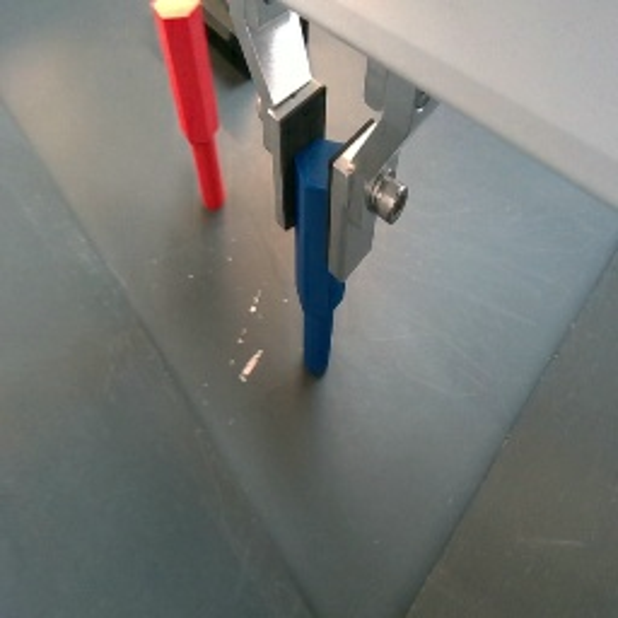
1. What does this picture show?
A metal gripper holds a blue peg-like piece upright over a scuffed dark grey surface, with a similar red piece standing behind it to the left.
2. closest to cam between the peg located at [315, 302] and the point at [143, 286]? Tell me briefly.
The peg located at [315, 302] is in front.
3. How far is the point at [143, 286] located from the point at [114, 546]? Answer in centimeters. Tell me briefly.
I get 13.2 cm.
4. From the camera's point of view, which is nearer: the point at [199, 245] or the point at [416, 498]? Tell me briefly.
The point at [416, 498], it seems.
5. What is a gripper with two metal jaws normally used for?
Grasping and holding objects
